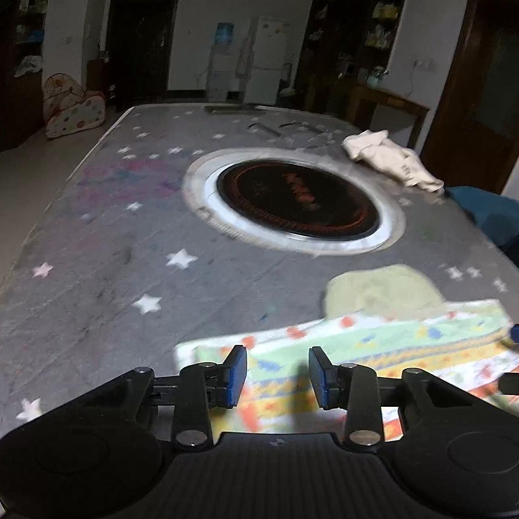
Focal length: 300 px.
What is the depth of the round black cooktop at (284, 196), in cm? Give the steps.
True span: about 23.3 cm
Edge pixels: (217, 181), (378, 217)
Apparent span = sqrt((378 - 217)^2 + (217 - 181)^2) = 165 px
Distance = focal length * true span / apparent span = 300 * 23.3 / 165 = 42.4 cm
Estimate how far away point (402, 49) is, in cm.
203.4
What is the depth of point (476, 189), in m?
1.113
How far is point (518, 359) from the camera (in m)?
0.217
